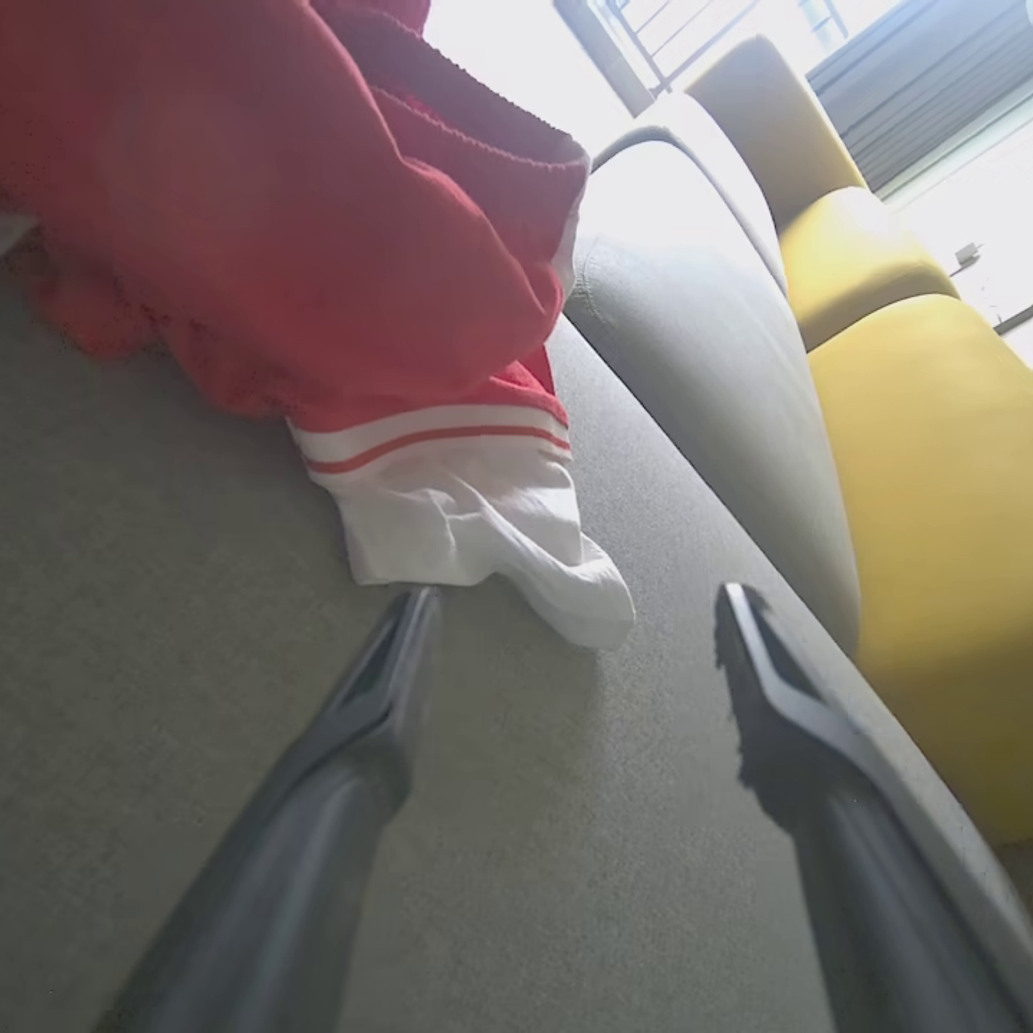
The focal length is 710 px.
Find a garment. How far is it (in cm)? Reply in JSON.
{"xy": [273, 228], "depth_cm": 16.8}
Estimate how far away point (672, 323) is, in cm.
71.6
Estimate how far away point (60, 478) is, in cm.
16.7
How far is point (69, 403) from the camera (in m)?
0.176
